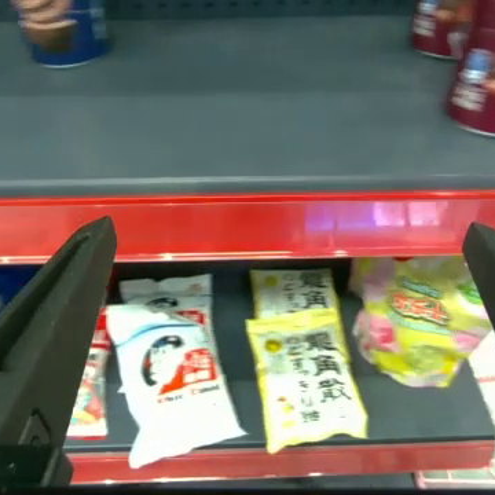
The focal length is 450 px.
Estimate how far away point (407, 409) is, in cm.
57.3
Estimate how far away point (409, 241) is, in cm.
26.2
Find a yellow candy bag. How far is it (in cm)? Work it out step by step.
Pixel: (312, 406)
Opposite edges: (259, 386), (350, 371)
Size in the image = √((350 − 259)² + (386 − 371)²) = 92 px
Actual size ≈ 11.9 cm
Depth = focal length × actual size ÷ size in the image = 450 × 11.9 ÷ 92 = 58.2 cm
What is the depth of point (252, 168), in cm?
26.5
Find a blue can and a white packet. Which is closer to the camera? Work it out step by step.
Blue can: at (62, 25), depth ≈ 35.3 cm
White packet: at (182, 410), depth ≈ 53.4 cm
Comparison: 35.3 < 53.4
Answer: blue can
